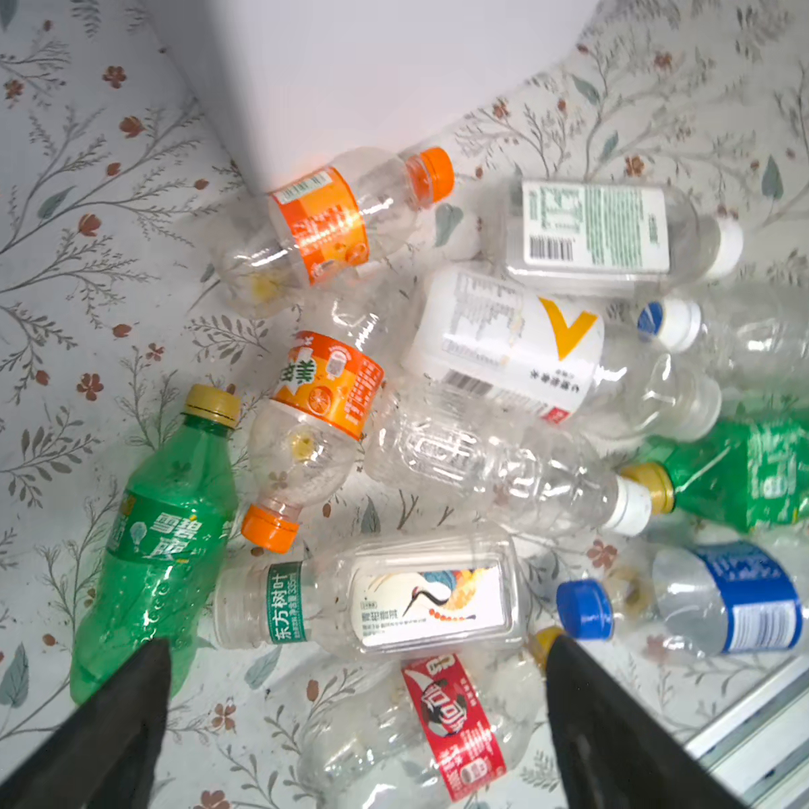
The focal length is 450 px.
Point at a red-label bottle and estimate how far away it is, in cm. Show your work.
Position in the image: (450, 722)
Edge pixels: (426, 734), (485, 712)
Apparent size = √((485 − 426)² + (734 − 712)²) = 63 px
Actual size ≈ 3.1 cm
Distance = focal length × actual size ÷ apparent size = 450 × 3.1 ÷ 63 = 22.1 cm
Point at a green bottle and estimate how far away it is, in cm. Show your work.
Position in the image: (157, 533)
Edge pixels: (113, 534), (219, 568)
Apparent size = √((219 − 113)² + (568 − 534)²) = 111 px
Actual size ≈ 5.6 cm
Distance = focal length × actual size ÷ apparent size = 450 × 5.6 ÷ 111 = 22.7 cm
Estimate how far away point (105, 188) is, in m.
0.316
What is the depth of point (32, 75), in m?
0.325
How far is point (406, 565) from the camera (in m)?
0.234
